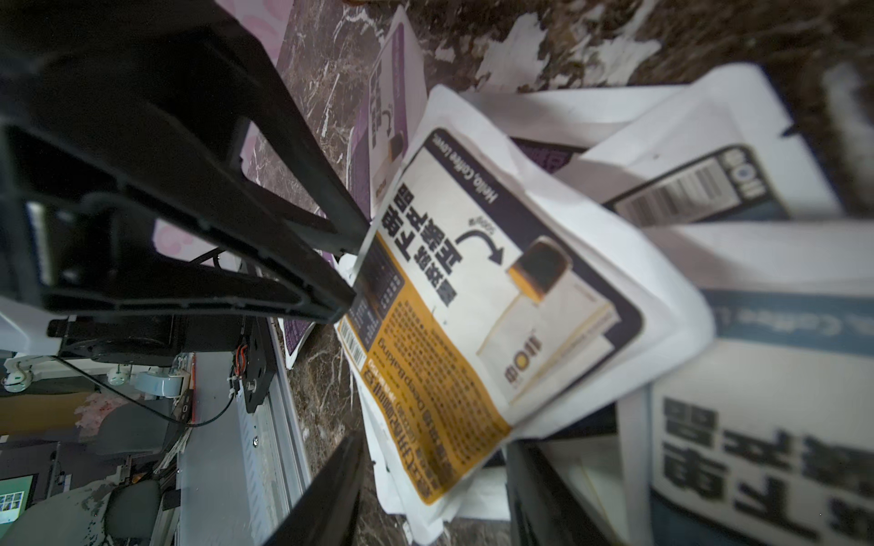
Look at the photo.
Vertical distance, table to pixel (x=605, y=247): 0.03 metres
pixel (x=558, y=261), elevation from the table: 0.04 metres
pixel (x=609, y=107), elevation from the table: 0.00 metres
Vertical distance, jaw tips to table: 0.03 metres
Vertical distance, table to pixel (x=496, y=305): 0.04 metres
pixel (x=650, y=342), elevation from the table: 0.03 metres
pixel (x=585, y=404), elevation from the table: 0.03 metres
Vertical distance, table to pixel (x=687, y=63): 0.00 metres
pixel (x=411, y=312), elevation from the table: 0.04 metres
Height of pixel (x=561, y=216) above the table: 0.04 metres
